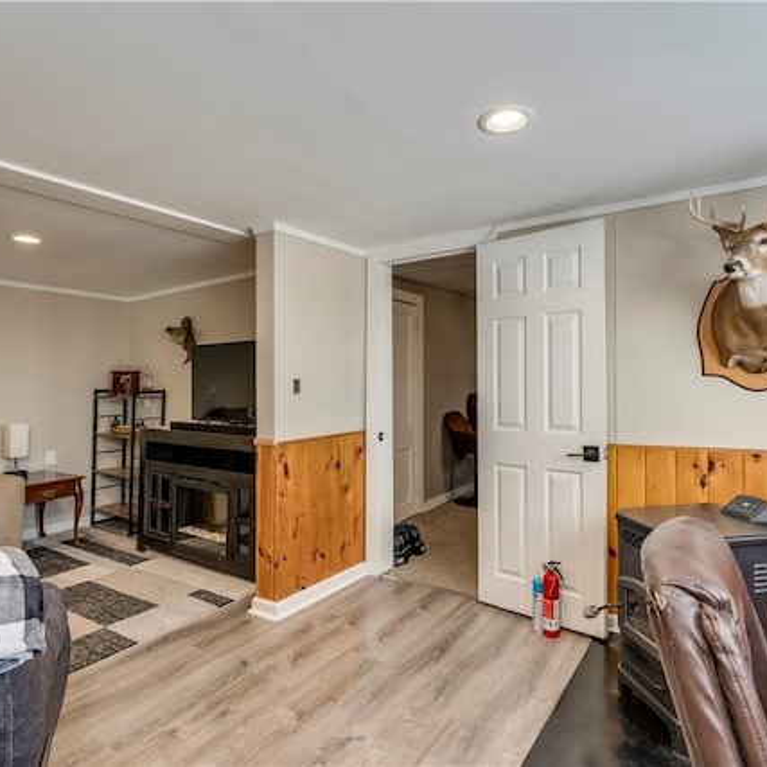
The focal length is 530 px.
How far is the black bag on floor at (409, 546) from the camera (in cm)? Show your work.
Opposite edges: (403, 520), (403, 564)
True span ≈ 33.6 cm
Apparent span = 564 - 520 = 44 px
Distance = focal length × true span / apparent span = 530 × 33.6 / 44 = 404.7 cm
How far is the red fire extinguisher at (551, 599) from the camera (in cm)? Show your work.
Opposite edges: (552, 561), (550, 637)
True span ≈ 38.8 cm
Apparent span = √((552 - 550)² + (637 - 561)²) = 76 px
Distance = focal length × true span / apparent span = 530 × 38.8 / 76 = 270.6 cm
